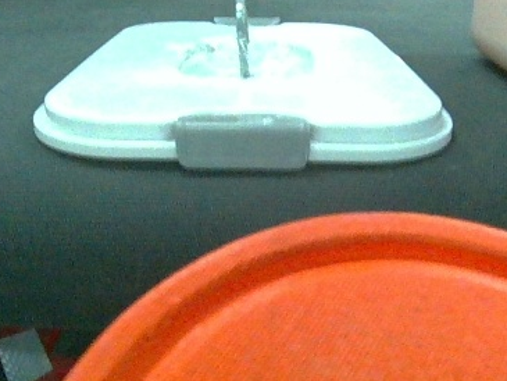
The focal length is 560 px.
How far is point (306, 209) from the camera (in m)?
0.27
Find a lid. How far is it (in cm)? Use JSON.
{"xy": [92, 125], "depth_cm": 27.1}
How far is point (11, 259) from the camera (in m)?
0.25
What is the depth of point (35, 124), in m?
0.29
